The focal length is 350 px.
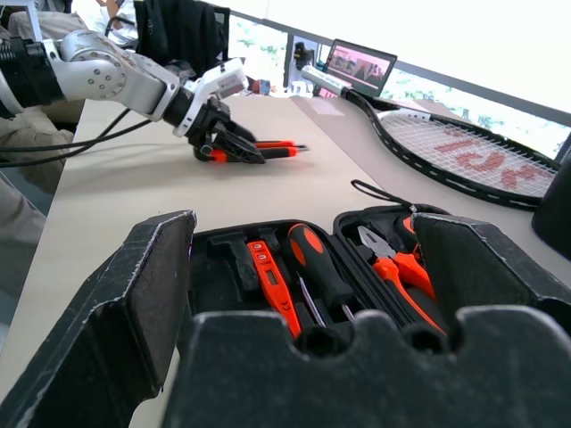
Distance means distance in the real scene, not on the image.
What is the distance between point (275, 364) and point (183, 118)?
41.2cm

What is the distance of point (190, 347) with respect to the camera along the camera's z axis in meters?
0.05

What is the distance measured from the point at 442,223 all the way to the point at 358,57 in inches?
40.93

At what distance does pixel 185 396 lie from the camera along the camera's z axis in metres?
0.04

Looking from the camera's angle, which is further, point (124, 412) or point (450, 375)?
point (124, 412)

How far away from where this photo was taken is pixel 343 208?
41.7cm

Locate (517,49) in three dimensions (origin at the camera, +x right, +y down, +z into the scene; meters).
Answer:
(0.564, -0.390, 0.846)

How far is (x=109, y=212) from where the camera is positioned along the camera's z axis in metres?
0.36

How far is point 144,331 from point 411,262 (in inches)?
10.78

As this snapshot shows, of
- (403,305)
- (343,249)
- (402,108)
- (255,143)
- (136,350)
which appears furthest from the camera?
(402,108)

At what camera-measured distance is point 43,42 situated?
330 mm

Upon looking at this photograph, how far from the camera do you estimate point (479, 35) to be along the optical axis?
2.987 feet

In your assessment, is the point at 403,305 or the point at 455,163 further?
the point at 455,163

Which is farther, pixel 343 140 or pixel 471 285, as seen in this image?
pixel 343 140

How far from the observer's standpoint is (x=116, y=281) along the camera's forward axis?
61 millimetres

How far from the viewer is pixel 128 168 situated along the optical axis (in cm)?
42.9

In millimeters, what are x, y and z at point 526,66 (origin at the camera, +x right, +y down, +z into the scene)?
(581, -345, 837)

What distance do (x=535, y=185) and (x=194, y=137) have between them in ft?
1.59

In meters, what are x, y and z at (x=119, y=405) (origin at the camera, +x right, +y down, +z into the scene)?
(-0.029, 0.035, 0.063)

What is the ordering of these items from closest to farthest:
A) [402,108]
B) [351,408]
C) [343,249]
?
[351,408] → [343,249] → [402,108]

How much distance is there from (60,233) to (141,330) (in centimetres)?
31.7

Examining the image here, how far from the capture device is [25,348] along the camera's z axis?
0.23 meters

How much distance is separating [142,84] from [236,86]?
10.7 cm
